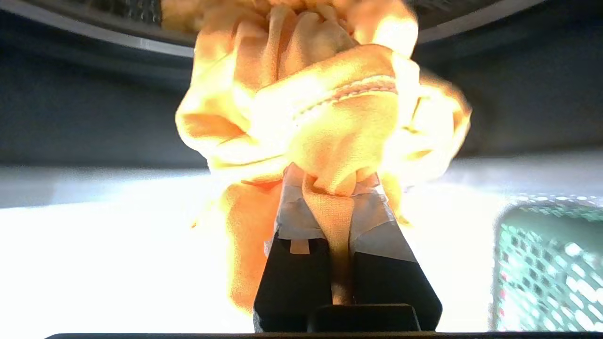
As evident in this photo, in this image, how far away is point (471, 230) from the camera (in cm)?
58.4

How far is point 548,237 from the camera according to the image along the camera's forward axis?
1.735 ft

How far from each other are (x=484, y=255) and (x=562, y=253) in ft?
0.39

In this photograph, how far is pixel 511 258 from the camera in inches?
22.72

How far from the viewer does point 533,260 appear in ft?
1.81

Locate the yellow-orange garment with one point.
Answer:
[325,108]

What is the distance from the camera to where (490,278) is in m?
0.59

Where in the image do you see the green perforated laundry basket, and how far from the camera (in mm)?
[549,263], 528 mm

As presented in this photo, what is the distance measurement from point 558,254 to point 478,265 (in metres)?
0.13

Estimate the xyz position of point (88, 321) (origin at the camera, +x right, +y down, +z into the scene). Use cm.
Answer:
(-46.2, 32.9, 65.2)

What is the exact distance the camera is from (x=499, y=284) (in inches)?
23.19

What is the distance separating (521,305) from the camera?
569 millimetres

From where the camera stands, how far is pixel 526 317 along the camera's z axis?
560mm

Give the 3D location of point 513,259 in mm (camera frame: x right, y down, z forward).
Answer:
(405, 173, 576)
